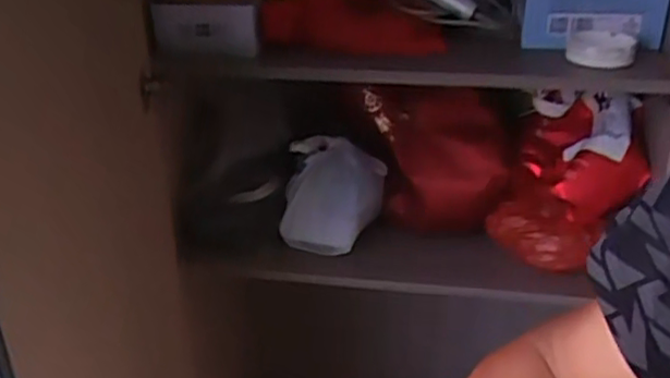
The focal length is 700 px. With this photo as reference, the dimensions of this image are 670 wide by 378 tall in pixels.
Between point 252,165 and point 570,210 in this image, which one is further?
point 252,165

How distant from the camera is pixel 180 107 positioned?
112.4 centimetres

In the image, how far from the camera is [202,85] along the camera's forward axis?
1107 millimetres

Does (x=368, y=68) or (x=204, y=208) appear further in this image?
(x=204, y=208)

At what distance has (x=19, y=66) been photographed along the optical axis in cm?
115.6

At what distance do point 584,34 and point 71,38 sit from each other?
30.07 inches

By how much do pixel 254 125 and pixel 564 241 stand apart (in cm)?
52.7

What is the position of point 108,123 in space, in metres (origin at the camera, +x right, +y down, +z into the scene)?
(-0.389, -0.112, 1.197)

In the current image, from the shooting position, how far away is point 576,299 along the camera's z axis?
1113 mm

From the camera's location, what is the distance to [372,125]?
113.9cm

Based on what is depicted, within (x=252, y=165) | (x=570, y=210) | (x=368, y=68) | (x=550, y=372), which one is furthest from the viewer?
(x=252, y=165)

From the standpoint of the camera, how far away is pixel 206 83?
3.577ft

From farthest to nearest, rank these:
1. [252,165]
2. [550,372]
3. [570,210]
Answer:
[252,165], [570,210], [550,372]

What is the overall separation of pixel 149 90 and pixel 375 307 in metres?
0.51

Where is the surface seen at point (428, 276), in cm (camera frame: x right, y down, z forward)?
(15.0, 13.9, 111.8)

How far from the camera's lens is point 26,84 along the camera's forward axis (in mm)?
1172

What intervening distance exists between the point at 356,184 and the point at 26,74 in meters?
0.58

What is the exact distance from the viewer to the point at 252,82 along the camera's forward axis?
1021 mm

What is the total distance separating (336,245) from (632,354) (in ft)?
2.76

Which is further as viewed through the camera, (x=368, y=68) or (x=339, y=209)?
(x=339, y=209)

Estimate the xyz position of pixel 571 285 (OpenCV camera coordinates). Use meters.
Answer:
(0.369, 0.151, 1.092)

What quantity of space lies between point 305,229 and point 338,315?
166mm

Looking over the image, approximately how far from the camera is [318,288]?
1153 mm
